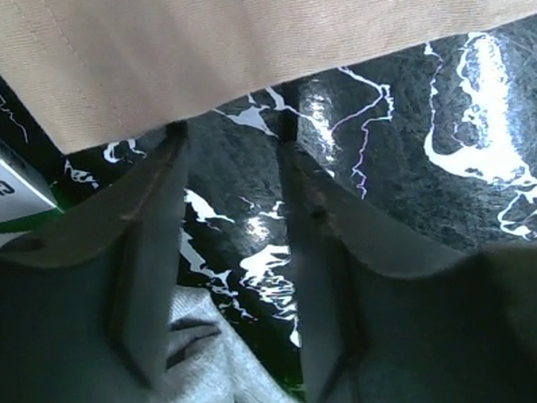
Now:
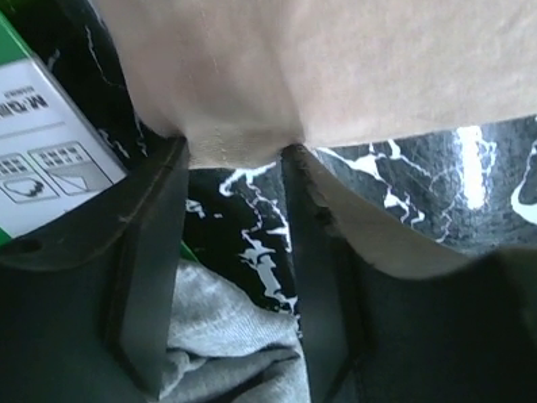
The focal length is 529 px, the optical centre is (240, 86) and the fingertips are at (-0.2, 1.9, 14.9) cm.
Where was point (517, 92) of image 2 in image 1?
[401, 16]
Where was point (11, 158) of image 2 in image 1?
out of view
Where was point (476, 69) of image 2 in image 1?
out of view
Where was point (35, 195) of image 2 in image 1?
out of view
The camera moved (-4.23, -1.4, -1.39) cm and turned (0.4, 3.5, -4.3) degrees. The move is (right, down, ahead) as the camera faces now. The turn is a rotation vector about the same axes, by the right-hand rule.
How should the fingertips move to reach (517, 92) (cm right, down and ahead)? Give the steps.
In image 1: (401, 16)
Lens distortion: small
Corrected for the turn = (401, 16) rotated by (-0.4, -3.5, 4.3) degrees = (371, 32)
Disparity in x = 371 - 517 = -146 px
Pixels from centre = 371 - 240 = 131 px
Depth = (focal length * move right - pixels from centre * move ahead) / disparity = (529 * (-4.23) - 131 * (-1.39)) / (-146) = (-2237.67 - (-182.09)) / (-146) = -2055.58 / (-146) = 14.1 cm
Right of the camera = (x - centre x) * depth / focal length = (517 - 240) * 14.1 / 529 = 7.4 cm
Down from the camera = (y - centre y) * depth / focal length = (92 - 86) * 14.1 / 529 = 0.2 cm
Offset = (right, down, depth) - fingertips = (7.4, 0.2, 14.1) - (-0.2, 1.9, 14.9) = (7.6, -1.7, -0.8) cm
Between the fingers? no
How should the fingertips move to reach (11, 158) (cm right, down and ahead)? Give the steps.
In image 1: out of view, so can't triangulate
Depth by eye ~ 13.5 cm
Right of the camera = (x - centre x) * depth / focal length = (11 - 240) * 13.5 / 529 = -5.8 cm
Down from the camera = (y - centre y) * depth / focal length = (158 - 86) * 13.5 / 529 = 1.8 cm
Offset = (right, down, depth) - fingertips = (-5.8, 1.8, 13.5) - (-0.2, 1.9, 14.9) = (-5.6, -0.1, -1.4) cm
Between the fingers? no
